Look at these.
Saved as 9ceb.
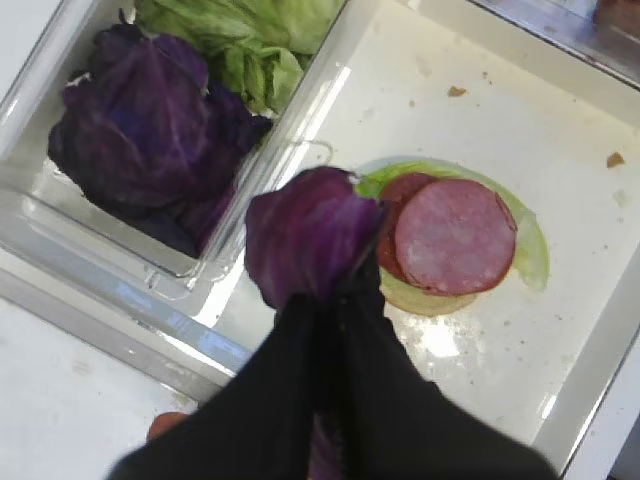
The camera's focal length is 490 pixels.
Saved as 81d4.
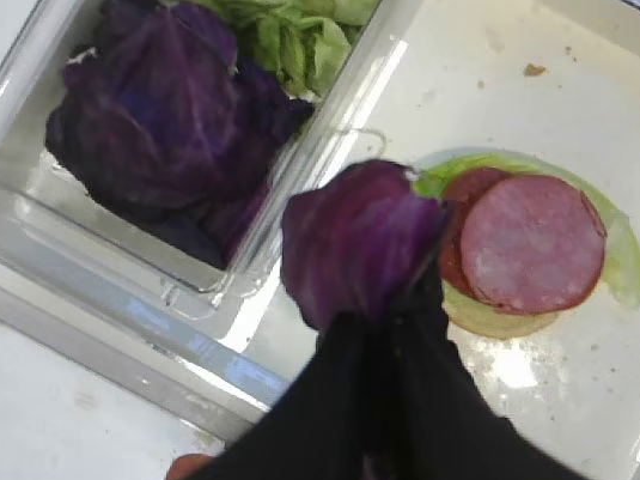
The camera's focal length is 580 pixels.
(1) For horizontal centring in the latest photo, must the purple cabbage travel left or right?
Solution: right
